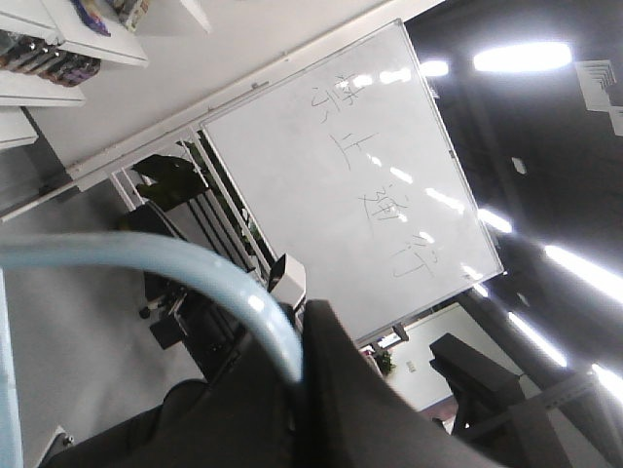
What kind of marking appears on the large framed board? The board bears large handwritten Chinese characters drawn in thin, dark lines.
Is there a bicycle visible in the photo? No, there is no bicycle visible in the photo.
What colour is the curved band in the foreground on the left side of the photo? The curved band is light blue.
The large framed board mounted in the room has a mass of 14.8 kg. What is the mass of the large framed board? The mass of the large framed board is 14.8 kg.
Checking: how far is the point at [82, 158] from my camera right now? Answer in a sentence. The point at [82, 158] has a depth from the camera of 2.21 m.
